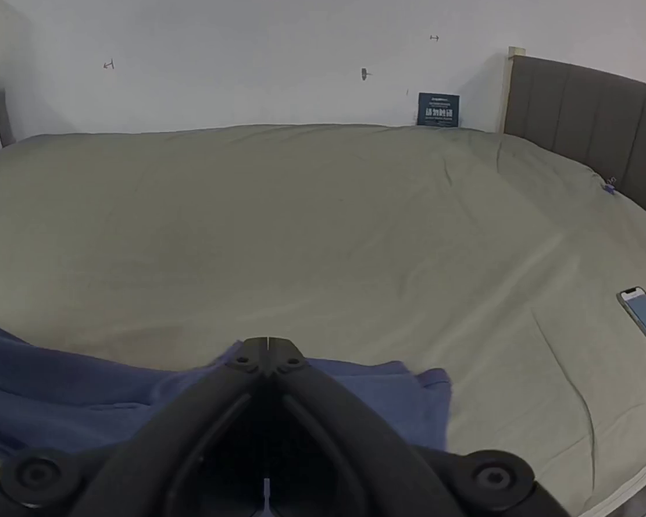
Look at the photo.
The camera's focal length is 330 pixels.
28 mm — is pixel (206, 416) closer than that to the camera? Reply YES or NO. NO
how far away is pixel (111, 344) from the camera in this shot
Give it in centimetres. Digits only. 29.9
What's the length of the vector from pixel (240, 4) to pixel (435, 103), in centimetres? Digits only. 81.6
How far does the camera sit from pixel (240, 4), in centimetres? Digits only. 86.8
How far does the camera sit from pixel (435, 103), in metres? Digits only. 1.148
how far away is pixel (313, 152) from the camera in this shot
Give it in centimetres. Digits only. 80.9
